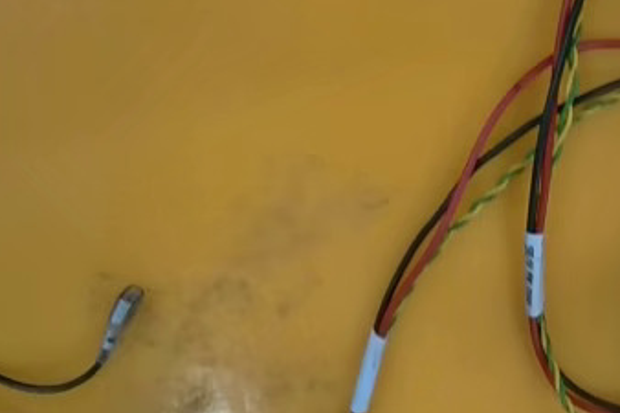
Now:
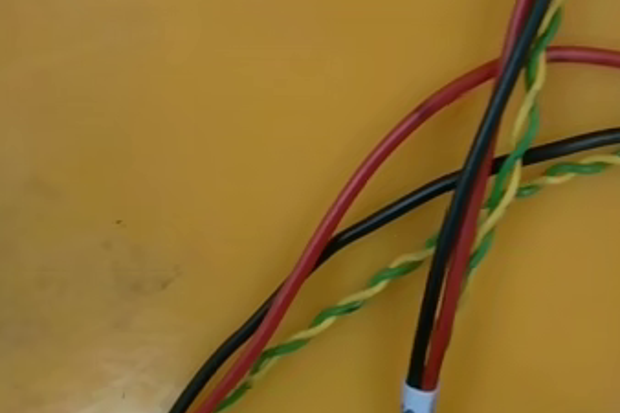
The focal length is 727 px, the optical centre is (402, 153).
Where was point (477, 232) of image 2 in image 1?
[554, 145]
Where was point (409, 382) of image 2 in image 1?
[528, 231]
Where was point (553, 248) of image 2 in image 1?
[594, 148]
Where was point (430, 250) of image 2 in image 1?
[529, 159]
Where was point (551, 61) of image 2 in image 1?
[579, 51]
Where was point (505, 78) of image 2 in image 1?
[558, 64]
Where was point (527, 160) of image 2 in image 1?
[575, 103]
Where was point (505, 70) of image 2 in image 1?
[558, 60]
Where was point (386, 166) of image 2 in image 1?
[499, 118]
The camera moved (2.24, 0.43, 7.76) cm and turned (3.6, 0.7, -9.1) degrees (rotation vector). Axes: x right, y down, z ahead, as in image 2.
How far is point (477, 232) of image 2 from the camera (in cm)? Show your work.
Same point in image 1: (554, 145)
Lens distortion: small
Corrected for the turn = (554, 145) rotated by (-3.6, -0.7, 9.1) degrees = (541, 214)
Disparity in x = 541 - 477 = 64 px
Pixels from centre = 541 - 402 = 139 px
Depth = (focal length * move right - pixels from centre * move ahead) / disparity = (727 * 2.24 - 139 * 7.76) / 64 = (1628.48 - 1078.64) / 64 = 549.84 / 64 = 8.6 cm
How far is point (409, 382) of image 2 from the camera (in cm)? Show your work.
Same point in image 1: (528, 231)
Lens distortion: small
Corrected for the turn = (528, 231) rotated by (-3.6, -0.7, 9.1) degrees = (502, 296)
Disparity in x = 502 - 409 = 93 px
Pixels from centre = 502 - 402 = 100 px
Depth = (focal length * move right - pixels from centre * move ahead) / disparity = (727 * 2.24 - 100 * 7.76) / 93 = (1628.48 - 776) / 93 = 852.48 / 93 = 9.2 cm
